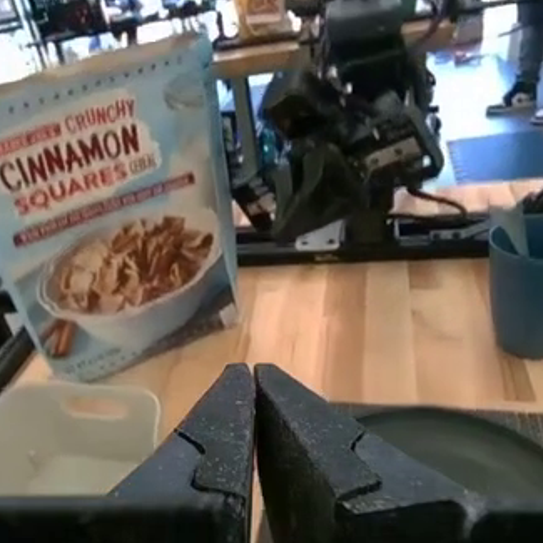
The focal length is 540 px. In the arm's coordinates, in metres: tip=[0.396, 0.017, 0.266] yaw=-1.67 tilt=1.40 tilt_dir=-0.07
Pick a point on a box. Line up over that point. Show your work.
Box: at (86, 141)
Spot straight below the gripper: below the image
Gap right in the image ≈ -0.105 m
Gap up in the image ≈ 0.341 m
Image right, in the arm's axes = (cos(yaw), sin(yaw)) = (cos(-1.67), sin(-1.67)) = (-0.099, -0.995)
Image up, in the arm's axes = (-sin(yaw), cos(yaw)) = (0.995, -0.099)
Move = gap right × image right + gap up × image up = -0.105 × (-0.099, -0.995) + 0.341 × (0.995, -0.099) = (0.350, 0.071) m
Target = tip + move = (0.396, 0.017) + (0.350, 0.071) = (0.746, 0.088) m
Distance to move = √(0.350² + 0.071²) = 0.357 m
Lined up already (within 0.02 m)? 0.357 ≥ 0.02, so no
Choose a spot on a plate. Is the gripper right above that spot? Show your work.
Plate: at (490, 458)
Spot straight below the gripper: below the image
Gap right in the image ≈ 0.150 m
Gap up in the image ≈ 0.183 m
Image right, in the arm's axes = (cos(yaw), sin(yaw)) = (cos(-1.67), sin(-1.67)) = (-0.099, -0.995)
Image up, in the arm's axes = (-sin(yaw), cos(yaw)) = (0.995, -0.099)
Move = gap right × image right + gap up × image up = 0.150 × (-0.099, -0.995) + 0.183 × (0.995, -0.099) = (0.167, -0.167) m
Target = tip + move = (0.396, 0.017) + (0.167, -0.167) = (0.563, -0.150) m
Distance to move = √(0.167² + (-0.167)²) = 0.236 m
Lined up (within 0.02 m)? 0.236 ≥ 0.02, so no
